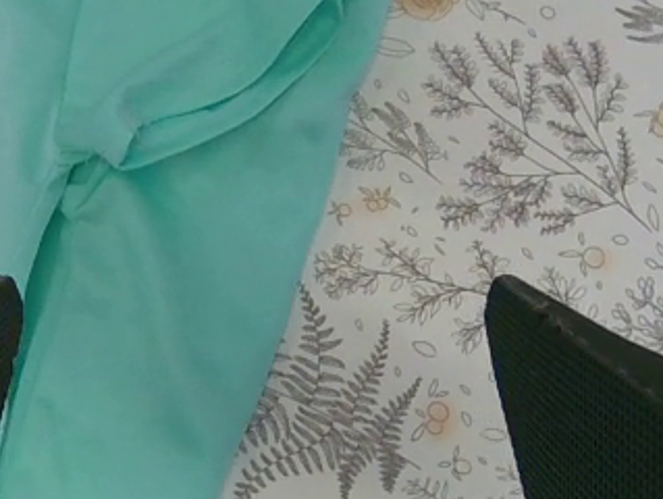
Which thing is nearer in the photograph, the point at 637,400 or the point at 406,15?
the point at 637,400

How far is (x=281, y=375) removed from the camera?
0.358m

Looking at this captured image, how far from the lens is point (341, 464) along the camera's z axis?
355mm

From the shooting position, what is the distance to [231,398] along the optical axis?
0.356m

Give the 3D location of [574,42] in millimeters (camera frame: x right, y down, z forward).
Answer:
(108, -92, 367)

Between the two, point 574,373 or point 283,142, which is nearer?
point 574,373

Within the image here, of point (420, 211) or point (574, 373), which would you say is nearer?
point (574, 373)

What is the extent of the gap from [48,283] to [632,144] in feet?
0.862

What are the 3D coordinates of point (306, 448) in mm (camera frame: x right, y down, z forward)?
(-11, 84, 356)

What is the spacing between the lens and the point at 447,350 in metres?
0.358

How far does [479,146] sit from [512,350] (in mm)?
237

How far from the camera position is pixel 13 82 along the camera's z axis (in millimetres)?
351

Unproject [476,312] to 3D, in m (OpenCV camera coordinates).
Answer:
(0.061, 0.027, 0.359)

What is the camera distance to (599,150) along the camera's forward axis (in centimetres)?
36.3

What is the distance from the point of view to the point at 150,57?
0.348 m

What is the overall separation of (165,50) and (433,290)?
0.513 ft

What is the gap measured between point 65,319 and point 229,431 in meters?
0.088

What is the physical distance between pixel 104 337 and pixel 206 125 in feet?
0.342

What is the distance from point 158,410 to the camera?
1.169ft

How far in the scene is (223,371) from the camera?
0.357 m

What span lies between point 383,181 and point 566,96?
0.291 feet
